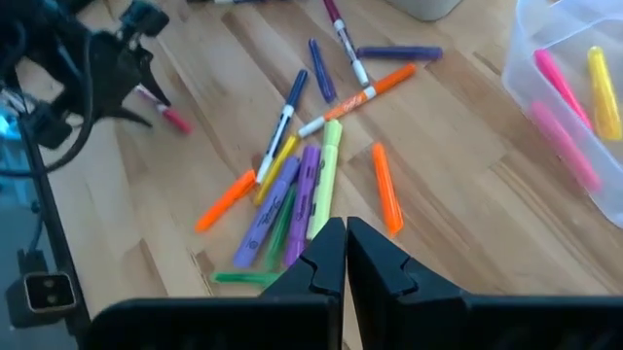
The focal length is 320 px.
### what depth is the surface at (119, 225) at
About 36.8 cm

### What is the direct line distance between the surface at (119, 225) and the surface at (138, 230)?
About 3.1 cm

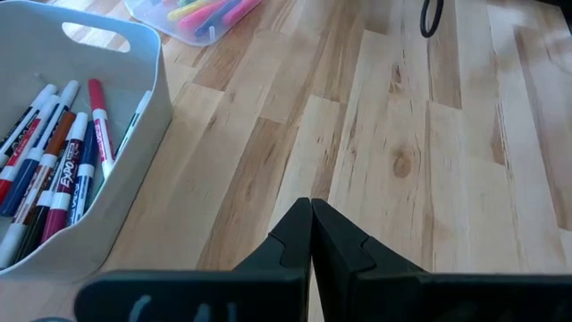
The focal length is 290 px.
### what depth is the surface at (17, 242) at
About 20.3 cm

### What is the direct line distance between the surface at (386, 94) and the surface at (542, 200)?
About 18.9 cm

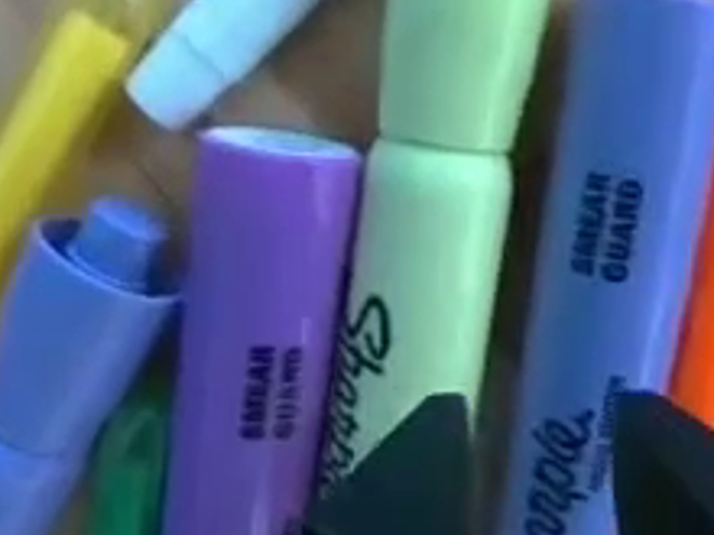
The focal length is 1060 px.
### what depth is the surface at (21, 56) at
About 12.6 cm

### What is the direct line distance between the surface at (631, 128) and the surface at (663, 82)?
About 0.6 cm

